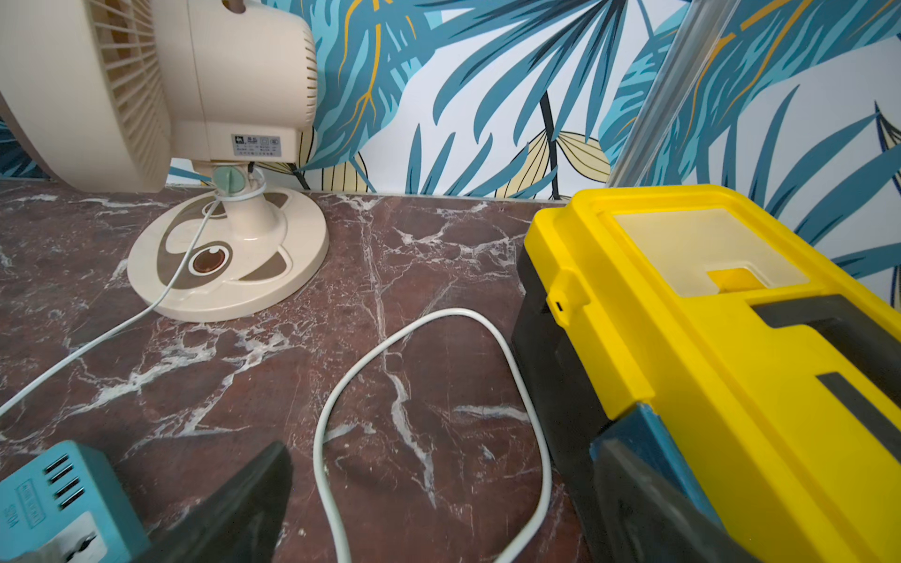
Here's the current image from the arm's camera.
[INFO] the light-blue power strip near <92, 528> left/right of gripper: left
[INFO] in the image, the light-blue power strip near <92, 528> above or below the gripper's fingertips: below
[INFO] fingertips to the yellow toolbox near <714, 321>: 15.2 cm
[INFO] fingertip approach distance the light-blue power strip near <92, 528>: 4.9 cm
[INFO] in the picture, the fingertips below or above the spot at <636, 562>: above
